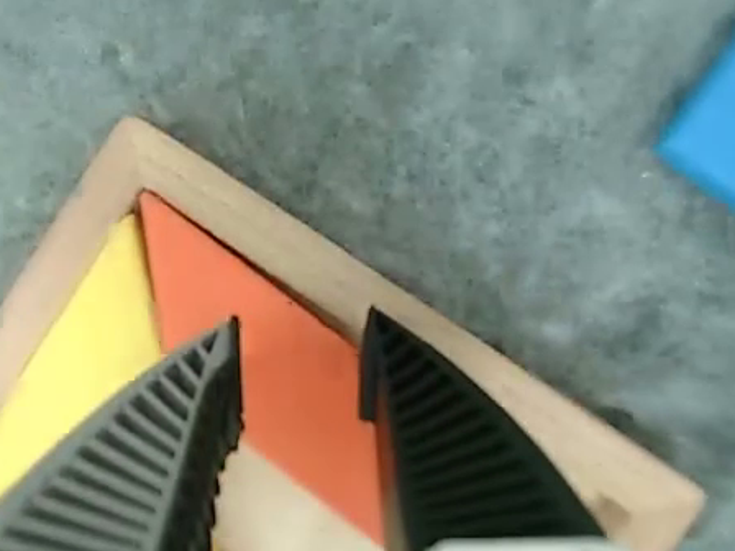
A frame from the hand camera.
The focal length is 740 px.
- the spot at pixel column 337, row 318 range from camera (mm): 124
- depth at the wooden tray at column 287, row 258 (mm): 121
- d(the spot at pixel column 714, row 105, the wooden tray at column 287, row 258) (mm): 72
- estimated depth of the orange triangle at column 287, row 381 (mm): 123
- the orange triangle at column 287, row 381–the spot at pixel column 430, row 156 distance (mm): 45
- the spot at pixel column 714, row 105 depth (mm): 122
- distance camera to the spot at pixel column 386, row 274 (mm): 130
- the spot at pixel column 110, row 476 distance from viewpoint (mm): 87
